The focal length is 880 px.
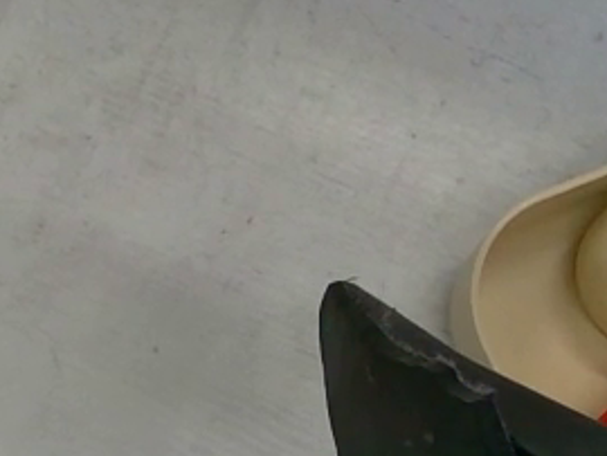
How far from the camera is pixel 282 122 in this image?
341 mm

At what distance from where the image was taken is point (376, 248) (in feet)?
1.080

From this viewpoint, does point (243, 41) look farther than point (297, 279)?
Yes

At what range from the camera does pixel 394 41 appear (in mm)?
353

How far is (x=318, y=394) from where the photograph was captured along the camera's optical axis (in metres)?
0.313

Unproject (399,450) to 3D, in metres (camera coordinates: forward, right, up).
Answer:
(0.111, 0.011, -0.027)

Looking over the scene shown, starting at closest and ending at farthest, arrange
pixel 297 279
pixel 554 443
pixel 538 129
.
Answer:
pixel 554 443 → pixel 297 279 → pixel 538 129

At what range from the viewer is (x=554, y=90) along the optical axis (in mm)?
350

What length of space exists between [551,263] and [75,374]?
0.171 metres

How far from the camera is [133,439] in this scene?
305 mm

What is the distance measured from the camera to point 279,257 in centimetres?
32.6

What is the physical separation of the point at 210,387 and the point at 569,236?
0.442 feet

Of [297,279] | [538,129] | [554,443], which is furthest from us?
[538,129]

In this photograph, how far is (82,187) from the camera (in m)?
0.329

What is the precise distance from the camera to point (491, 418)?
9.3 cm

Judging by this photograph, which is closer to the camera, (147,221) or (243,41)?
(147,221)

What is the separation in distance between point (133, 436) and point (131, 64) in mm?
144

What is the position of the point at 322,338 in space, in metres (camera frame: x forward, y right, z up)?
(0.153, 0.003, -0.019)

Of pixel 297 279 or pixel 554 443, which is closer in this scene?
pixel 554 443

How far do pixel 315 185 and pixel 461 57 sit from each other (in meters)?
0.077

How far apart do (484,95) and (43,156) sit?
169 millimetres

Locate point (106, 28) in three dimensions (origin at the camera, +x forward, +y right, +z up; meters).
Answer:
(0.347, -0.079, 0.081)

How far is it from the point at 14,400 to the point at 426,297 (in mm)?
151
